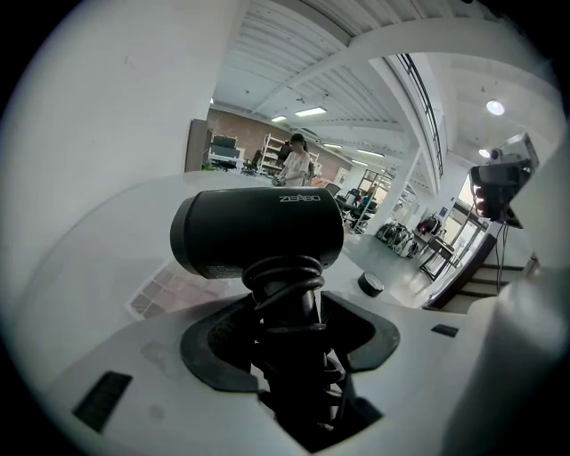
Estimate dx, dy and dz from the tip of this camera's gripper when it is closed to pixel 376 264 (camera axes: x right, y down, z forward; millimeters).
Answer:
(1608, 620, 2045)

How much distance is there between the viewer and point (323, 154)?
16.937ft

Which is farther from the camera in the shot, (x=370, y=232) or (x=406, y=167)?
(x=370, y=232)

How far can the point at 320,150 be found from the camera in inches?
201.12

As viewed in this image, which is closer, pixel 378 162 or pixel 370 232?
pixel 370 232

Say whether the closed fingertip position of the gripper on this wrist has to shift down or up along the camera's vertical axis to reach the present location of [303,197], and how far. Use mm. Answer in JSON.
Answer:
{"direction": "up", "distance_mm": 75}

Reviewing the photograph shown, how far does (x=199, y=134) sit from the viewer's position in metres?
0.917

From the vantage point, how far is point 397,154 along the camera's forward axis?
3172 millimetres

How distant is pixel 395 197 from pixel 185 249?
3495mm

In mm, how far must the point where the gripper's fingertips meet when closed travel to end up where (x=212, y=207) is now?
93

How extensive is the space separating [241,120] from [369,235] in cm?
617.9

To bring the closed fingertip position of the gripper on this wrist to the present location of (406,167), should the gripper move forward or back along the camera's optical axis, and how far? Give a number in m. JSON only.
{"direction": "forward", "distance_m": 2.075}

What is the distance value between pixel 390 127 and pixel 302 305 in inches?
150.17

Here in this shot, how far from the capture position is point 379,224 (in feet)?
9.437

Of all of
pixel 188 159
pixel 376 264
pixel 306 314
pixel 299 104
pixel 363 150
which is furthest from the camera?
pixel 363 150

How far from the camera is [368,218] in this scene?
351.0 centimetres

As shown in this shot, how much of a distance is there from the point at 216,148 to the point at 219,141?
0.208 metres

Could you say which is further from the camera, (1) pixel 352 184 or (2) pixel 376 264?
(1) pixel 352 184

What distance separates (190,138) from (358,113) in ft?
11.450

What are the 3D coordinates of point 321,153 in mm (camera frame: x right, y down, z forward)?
(1402, -3090, 5153)

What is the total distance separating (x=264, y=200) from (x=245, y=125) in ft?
21.001

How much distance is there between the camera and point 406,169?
219.1 cm

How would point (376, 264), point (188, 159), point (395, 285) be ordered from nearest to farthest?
point (188, 159) → point (395, 285) → point (376, 264)

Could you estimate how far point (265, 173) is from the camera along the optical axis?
571.2 centimetres

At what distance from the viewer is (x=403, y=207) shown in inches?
130.23

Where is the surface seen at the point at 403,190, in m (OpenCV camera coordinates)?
(2.601, -0.831, 2.408)

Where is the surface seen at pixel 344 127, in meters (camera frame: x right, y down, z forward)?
(1.741, -3.065, 3.414)
